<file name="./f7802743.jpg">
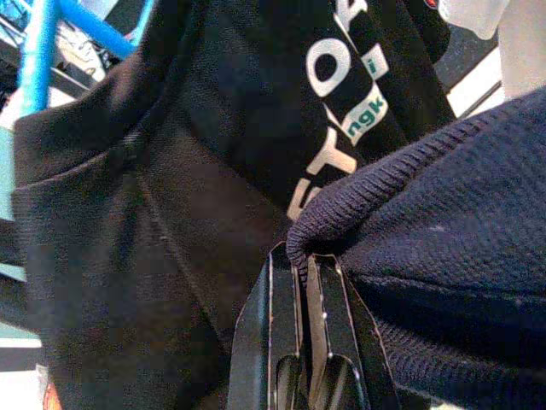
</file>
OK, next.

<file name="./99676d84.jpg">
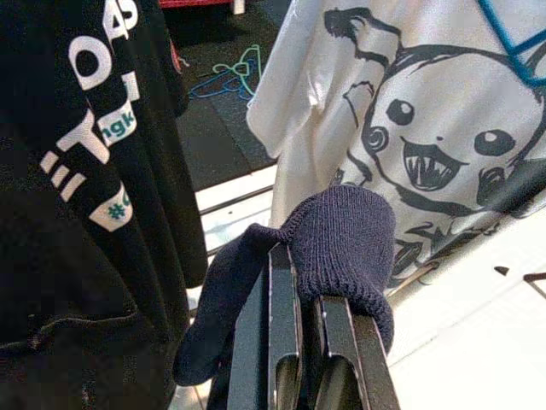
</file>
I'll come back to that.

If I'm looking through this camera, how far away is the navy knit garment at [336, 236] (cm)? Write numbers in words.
Nine centimetres
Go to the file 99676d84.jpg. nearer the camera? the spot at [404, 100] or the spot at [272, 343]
The spot at [272, 343]
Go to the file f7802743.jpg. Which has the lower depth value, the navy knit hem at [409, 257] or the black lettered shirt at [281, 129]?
The navy knit hem
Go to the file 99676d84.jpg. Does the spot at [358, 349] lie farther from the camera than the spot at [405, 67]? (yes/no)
No
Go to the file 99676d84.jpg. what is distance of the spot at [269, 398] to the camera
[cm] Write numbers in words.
Six centimetres
